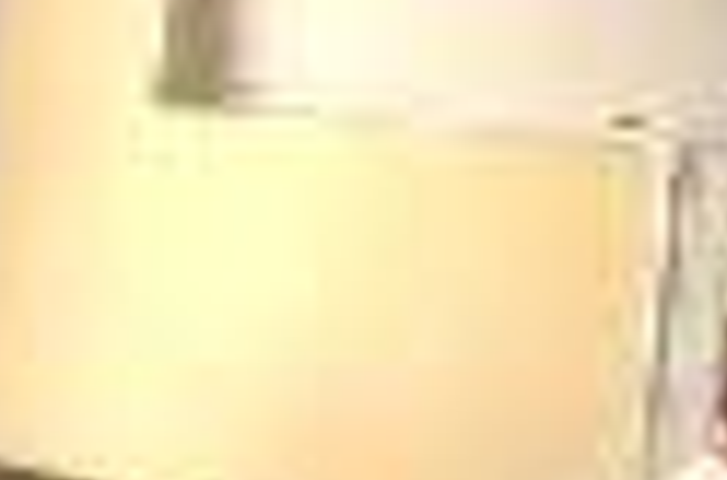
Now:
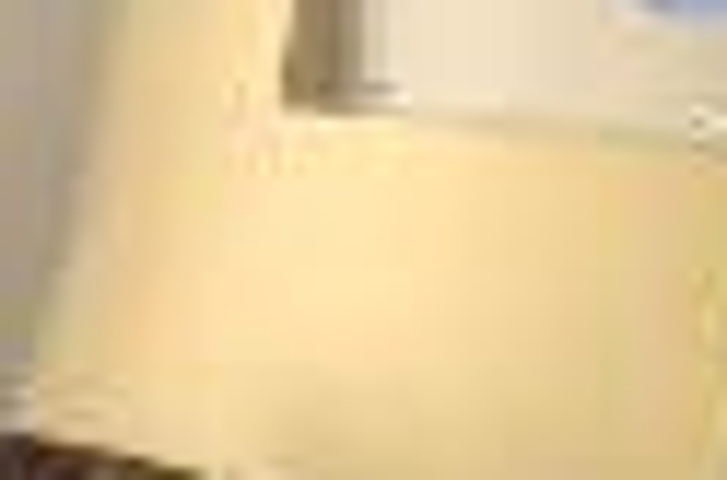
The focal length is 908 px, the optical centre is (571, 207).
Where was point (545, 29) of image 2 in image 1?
[418, 28]
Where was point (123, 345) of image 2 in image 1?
[0, 349]
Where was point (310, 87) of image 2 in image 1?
[185, 86]
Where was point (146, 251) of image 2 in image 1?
[20, 254]
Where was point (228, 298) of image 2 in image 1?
[104, 301]
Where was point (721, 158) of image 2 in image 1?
[596, 155]
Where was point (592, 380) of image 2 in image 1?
[472, 376]
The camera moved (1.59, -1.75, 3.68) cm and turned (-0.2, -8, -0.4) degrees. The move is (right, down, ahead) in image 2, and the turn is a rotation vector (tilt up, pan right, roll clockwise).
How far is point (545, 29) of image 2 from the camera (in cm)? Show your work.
In image 1: (418, 28)
Lens distortion: small
With the camera's turn undone = (418, 28) rotated by (0.2, 8, 0.4) degrees = (547, 27)
Disparity in x = 547 − 545 = 2 px, too small to triangulate
Estimated depth ≈ 334.7 cm
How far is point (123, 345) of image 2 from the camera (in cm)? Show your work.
In image 1: (0, 349)
Lens distortion: too large to triangulate
Estimated depth ≈ 321.2 cm
